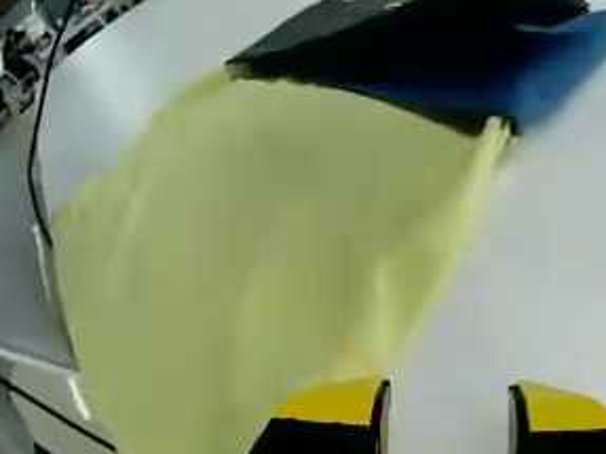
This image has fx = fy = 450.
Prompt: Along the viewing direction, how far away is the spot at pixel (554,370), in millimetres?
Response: 122 millimetres

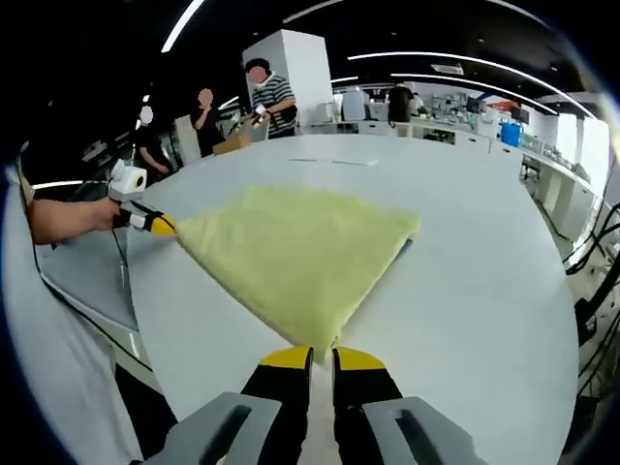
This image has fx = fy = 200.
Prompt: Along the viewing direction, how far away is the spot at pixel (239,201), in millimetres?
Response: 381 millimetres

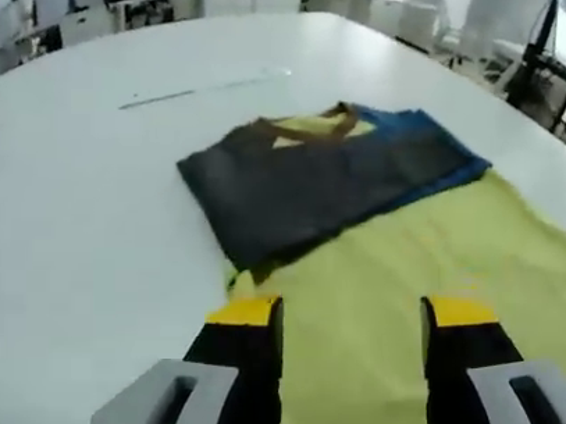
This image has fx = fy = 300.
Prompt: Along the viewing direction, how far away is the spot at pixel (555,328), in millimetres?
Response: 155 millimetres

